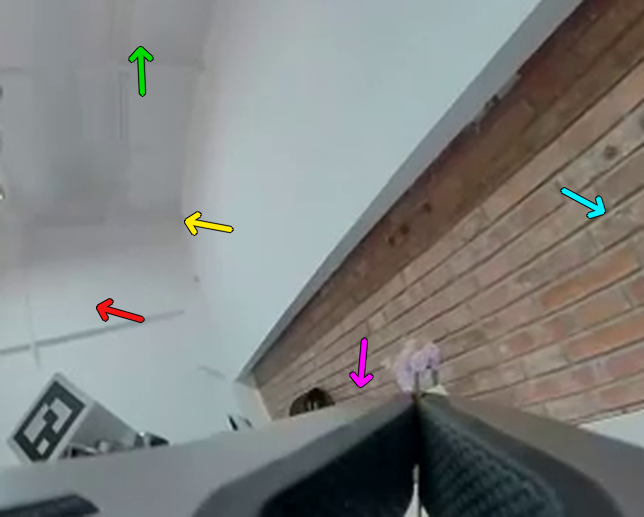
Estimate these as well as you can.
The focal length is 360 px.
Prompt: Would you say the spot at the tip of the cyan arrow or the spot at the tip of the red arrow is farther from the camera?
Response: spot at the tip of the red arrow

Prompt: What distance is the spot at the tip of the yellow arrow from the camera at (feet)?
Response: 10.7

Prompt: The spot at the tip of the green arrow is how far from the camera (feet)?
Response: 6.5

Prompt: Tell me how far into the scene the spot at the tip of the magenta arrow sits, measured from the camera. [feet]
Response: 4.8

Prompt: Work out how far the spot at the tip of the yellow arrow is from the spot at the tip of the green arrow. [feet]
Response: 5.2

